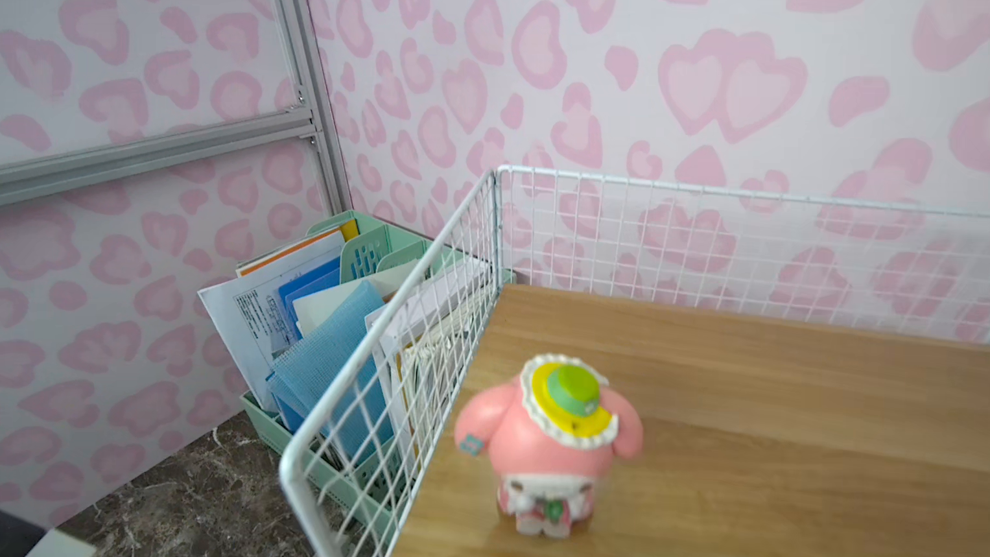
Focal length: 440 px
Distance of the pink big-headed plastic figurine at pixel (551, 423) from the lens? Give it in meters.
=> ~0.121 m
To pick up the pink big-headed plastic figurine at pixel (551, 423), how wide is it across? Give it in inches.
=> ~1.8 in
